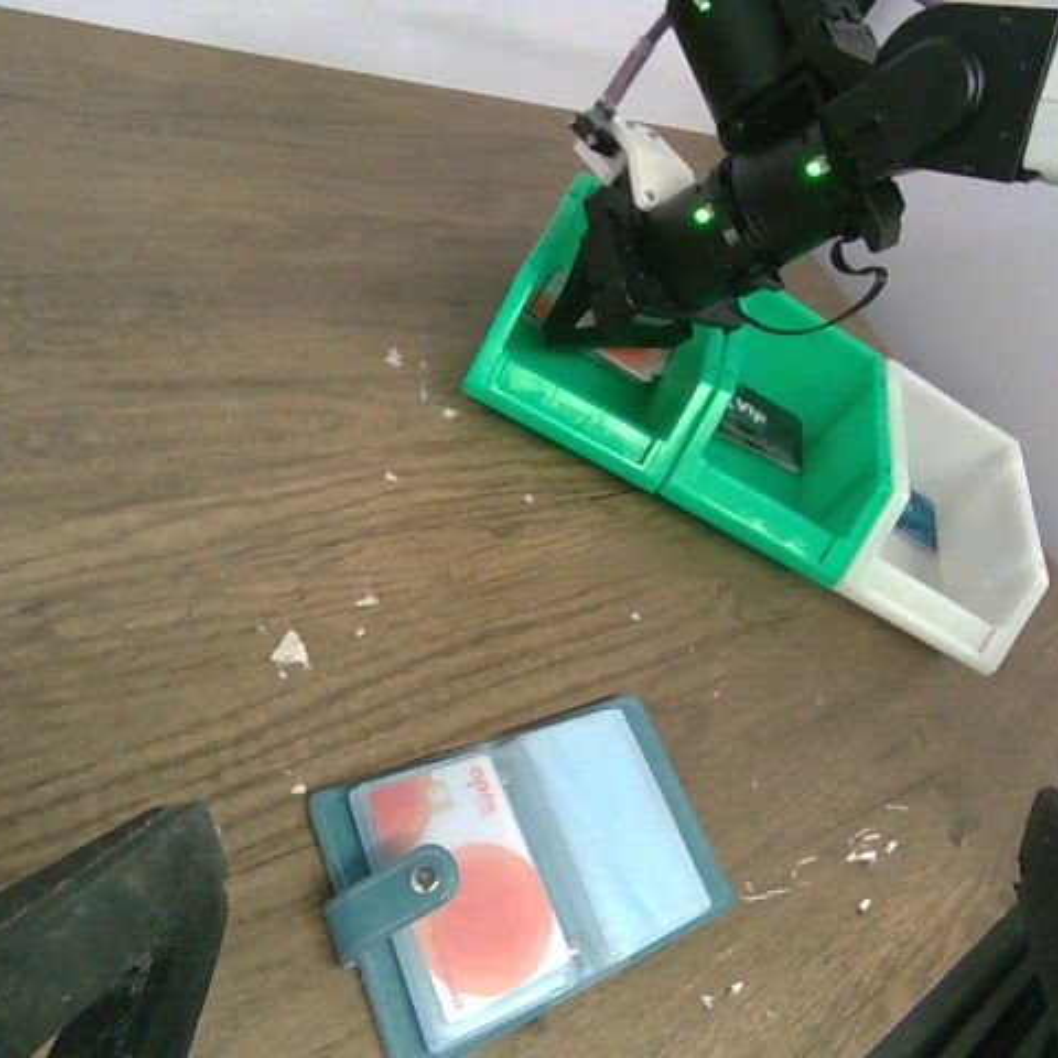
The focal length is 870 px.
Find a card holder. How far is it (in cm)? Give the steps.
Location: (512, 869)
Endpoints: (454, 753), (569, 996)
Span in pixels = √((569 − 454)² + (996 − 753)²) = 269 px
Real span ≈ 10.1 cm
Distance from the camera = focal length × real span ÷ span in pixels = 870 × 10.1 ÷ 269 = 32.7 cm
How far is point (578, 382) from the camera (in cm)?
53.1
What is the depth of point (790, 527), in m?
0.495
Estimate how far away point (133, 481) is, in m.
0.364
